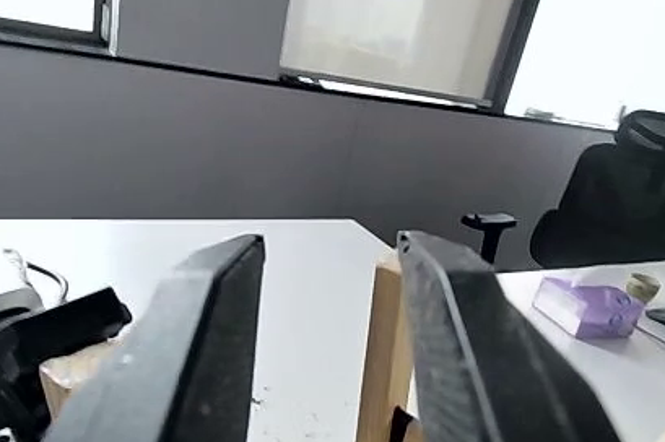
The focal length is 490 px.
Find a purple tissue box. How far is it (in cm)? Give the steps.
Position in the image: (587, 311)
Endpoints: (583, 339), (591, 286)
Size in pixels = sqrt((591 - 583)^2 + (339 - 286)^2) = 54 px
Physical size: about 8.1 cm
Distance = focal length * physical size / size in pixels = 490 * 8.1 / 54 = 73.5 cm
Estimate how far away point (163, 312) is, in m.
0.069
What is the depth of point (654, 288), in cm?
88.6
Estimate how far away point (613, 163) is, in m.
1.703
